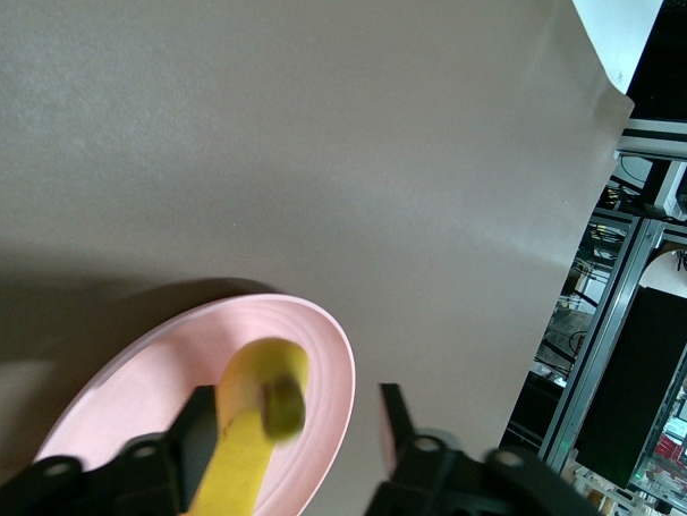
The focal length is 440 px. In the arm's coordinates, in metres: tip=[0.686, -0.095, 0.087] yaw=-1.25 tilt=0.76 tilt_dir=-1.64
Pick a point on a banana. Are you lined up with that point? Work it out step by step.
Banana: pixel (245, 425)
Going straight down, the gripper lands at: (263, 376)
Error right in the image ≈ -0.012 m
Error up in the image ≈ -0.017 m
Image right, in the arm's axes = (cos(yaw), sin(yaw)) = (cos(-1.25), sin(-1.25)) = (0.315, -0.949)
Image up, in the arm's axes = (-sin(yaw), cos(yaw)) = (0.949, 0.315)
Move = error right × image right + error up × image up = -0.012 × (0.315, -0.949) + (-0.017) × (0.949, 0.315) = (-0.020, 0.006) m
Target = tip + move = (0.686, -0.095) + (-0.020, 0.006) = (0.666, -0.089) m
Distance to move = √((-0.020)² + 0.006²) = 0.021 m
Lined up (within 0.02 m)? 0.021 ≥ 0.02, so no
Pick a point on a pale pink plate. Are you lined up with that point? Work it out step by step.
Pale pink plate: pixel (142, 368)
Going straight down, the gripper lands at: (263, 376)
Error right in the image ≈ -0.031 m
Error up in the image ≈ -0.011 m
Image right, in the arm's axes = (cos(yaw), sin(yaw)) = (cos(-1.25), sin(-1.25)) = (0.315, -0.949)
Image up, in the arm's axes = (-sin(yaw), cos(yaw)) = (0.949, 0.315)
Move = error right × image right + error up × image up = -0.031 × (0.315, -0.949) + (-0.011) × (0.949, 0.315) = (-0.020, 0.026) m
Target = tip + move = (0.686, -0.095) + (-0.020, 0.026) = (0.666, -0.069) m
Distance to move = √((-0.020)² + 0.026²) = 0.033 m
Lined up (within 0.02 m)? 0.033 ≥ 0.02, so no
